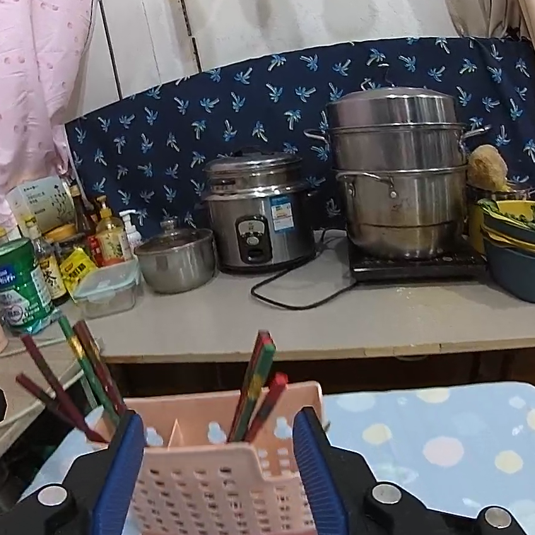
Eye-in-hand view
Prompt: Does a 5 inches opening suffice to grasp the rice cooker across its width? Reply YES or NO.
Response: NO.

